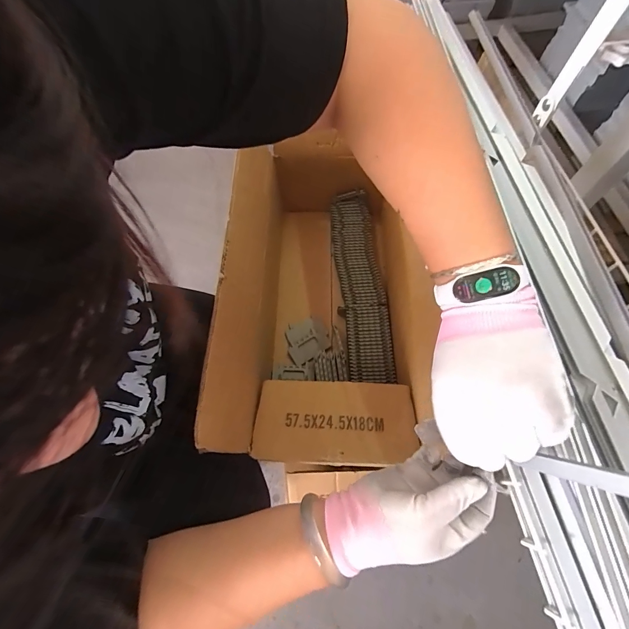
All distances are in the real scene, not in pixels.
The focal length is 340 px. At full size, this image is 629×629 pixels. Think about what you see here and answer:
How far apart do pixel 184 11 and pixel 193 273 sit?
1.856ft

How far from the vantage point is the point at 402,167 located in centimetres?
23.3

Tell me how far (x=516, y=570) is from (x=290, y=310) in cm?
73.1

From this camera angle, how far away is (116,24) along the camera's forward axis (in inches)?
8.69

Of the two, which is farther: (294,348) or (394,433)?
(294,348)

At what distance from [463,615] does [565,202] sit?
2.548ft

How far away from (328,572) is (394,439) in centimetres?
23.6

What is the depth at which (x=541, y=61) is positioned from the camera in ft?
3.82

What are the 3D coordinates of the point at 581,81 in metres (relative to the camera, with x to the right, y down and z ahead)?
(0.784, -0.687, 0.995)

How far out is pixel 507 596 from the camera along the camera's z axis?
68.4 centimetres

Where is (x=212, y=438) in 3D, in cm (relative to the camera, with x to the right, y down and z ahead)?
(-12.1, 14.7, 40.3)

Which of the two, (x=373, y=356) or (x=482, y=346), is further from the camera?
(x=373, y=356)

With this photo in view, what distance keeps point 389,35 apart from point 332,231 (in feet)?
1.88

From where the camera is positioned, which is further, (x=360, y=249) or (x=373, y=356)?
(x=360, y=249)

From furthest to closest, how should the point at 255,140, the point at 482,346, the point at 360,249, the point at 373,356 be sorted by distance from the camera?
the point at 360,249, the point at 373,356, the point at 255,140, the point at 482,346

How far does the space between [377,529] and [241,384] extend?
0.941ft

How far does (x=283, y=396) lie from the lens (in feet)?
1.73

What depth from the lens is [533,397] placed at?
211mm

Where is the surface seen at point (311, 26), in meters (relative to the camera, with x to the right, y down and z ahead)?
(-0.002, -0.189, 0.222)

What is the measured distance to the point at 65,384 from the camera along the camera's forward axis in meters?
0.28

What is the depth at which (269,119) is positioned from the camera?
0.26 m

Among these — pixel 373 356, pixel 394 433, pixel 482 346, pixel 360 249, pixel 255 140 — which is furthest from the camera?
pixel 360 249

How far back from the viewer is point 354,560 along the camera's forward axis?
10.86 inches
